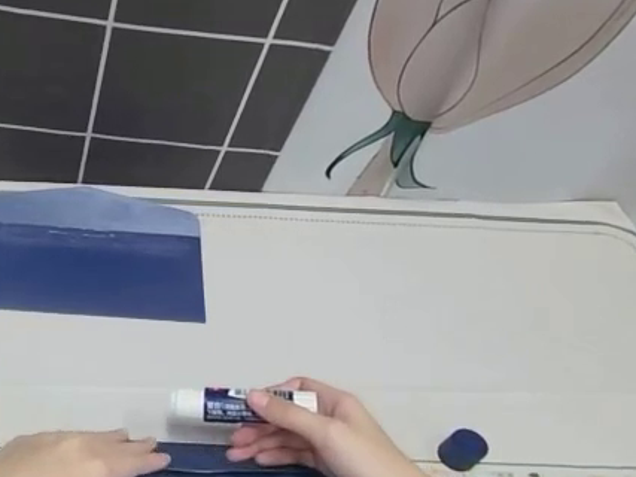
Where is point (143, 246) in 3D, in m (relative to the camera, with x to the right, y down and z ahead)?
(-0.152, 0.008, 0.615)

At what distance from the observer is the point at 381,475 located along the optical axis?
1.392 ft

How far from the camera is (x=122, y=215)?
2.082ft

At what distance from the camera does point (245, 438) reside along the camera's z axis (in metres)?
0.467

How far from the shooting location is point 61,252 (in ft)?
1.913

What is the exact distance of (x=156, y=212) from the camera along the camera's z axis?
64.6 centimetres

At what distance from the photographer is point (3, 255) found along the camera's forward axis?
56.0 cm

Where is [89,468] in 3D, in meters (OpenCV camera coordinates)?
(-0.124, 0.144, 0.373)

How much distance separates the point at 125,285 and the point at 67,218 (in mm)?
99

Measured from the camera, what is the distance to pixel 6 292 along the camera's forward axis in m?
0.534

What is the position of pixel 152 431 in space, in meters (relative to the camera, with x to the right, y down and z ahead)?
(-0.113, 0.152, 0.482)

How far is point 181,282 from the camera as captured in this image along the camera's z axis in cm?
59.8

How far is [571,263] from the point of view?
2.443 ft

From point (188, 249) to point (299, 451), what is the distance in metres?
0.230
